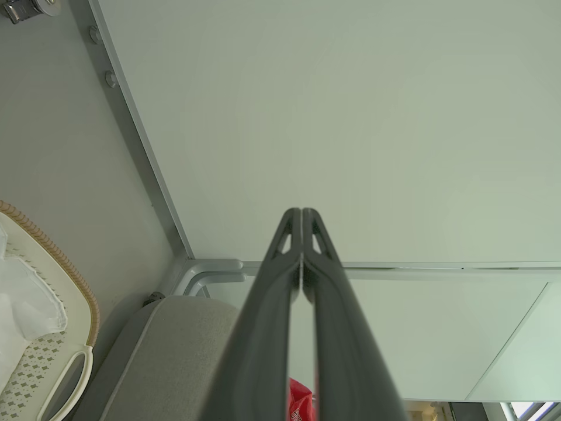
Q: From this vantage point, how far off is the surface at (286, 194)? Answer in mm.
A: 748 mm.
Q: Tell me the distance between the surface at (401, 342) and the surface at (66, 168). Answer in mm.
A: 1185 mm.
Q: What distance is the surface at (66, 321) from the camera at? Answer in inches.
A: 18 in.
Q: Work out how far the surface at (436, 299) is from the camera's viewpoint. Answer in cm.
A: 91 cm.
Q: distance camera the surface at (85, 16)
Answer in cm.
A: 59 cm.
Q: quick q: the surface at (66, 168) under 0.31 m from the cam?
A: No.
